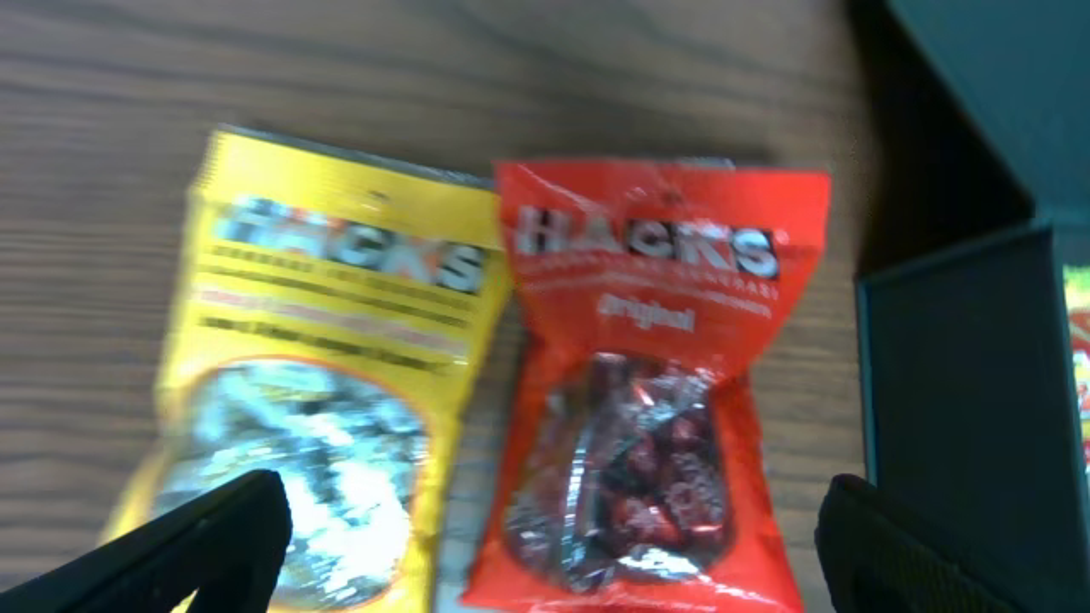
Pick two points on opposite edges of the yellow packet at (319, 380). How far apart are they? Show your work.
Physical span ≈ 9.6 cm
Endpoints: (167, 343), (458, 414)
Span in pixels = sqrt((458 - 167)^2 + (414 - 343)^2) = 300 px
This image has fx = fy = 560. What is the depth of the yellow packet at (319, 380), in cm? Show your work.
Depth = focal length * physical span / span in pixels = 560 * 9.6 / 300 = 17.9 cm
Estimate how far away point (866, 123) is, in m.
0.234
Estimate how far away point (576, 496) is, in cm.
17.2
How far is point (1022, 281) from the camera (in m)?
0.153
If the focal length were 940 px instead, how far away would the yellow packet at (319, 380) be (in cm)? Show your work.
Depth = focal length * physical span / span in pixels = 940 * 9.6 / 300 = 30.1 cm
